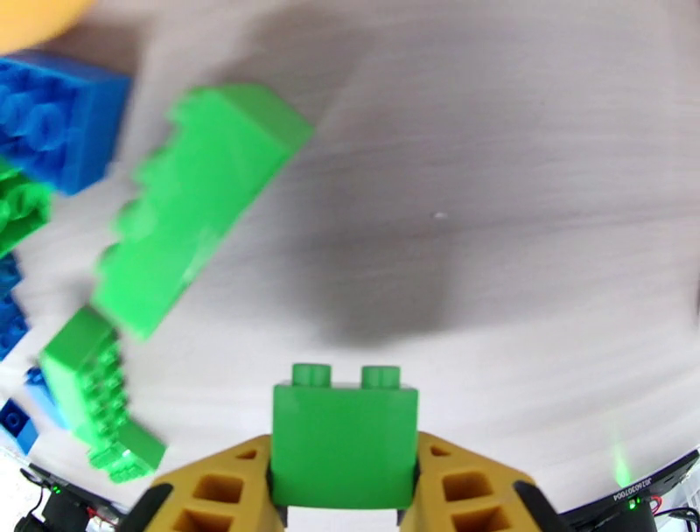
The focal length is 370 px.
Is the small green brick at [344, 438] nearer the camera than the worktop at [525, 220], or is it the reverse?
Answer:
Measured from the camera, the closer of the small green brick at [344, 438] and the worktop at [525, 220] is the small green brick.
distance camera pixel [152, 112]
I need it in centimeters.
Answer:
The camera's distance to pixel [152, 112] comes out to 8.4 cm.
In this picture, how far from the camera is pixel [506, 409]? I need it in centimeters.
Answer:
The camera depth at pixel [506, 409] is 12.8 cm.
What's the distance from my viewpoint to pixel [455, 395]? I need it in centimeters.
Answer:
Measured from the camera, pixel [455, 395] is 12.4 cm away.
What distance is pixel [231, 315] from the camera at? I need it in centimeters.
Answer:
The camera depth at pixel [231, 315] is 11.4 cm.
Can you see whether pixel [447, 206] or pixel [167, 175] is farther from the camera?
Answer:
Of pixel [447, 206] and pixel [167, 175], the camera is farther from pixel [447, 206].
I'd like the distance from the camera to pixel [473, 472]. I need it in centimeters.
Answer:
From the lens, pixel [473, 472] is about 6.6 cm away.
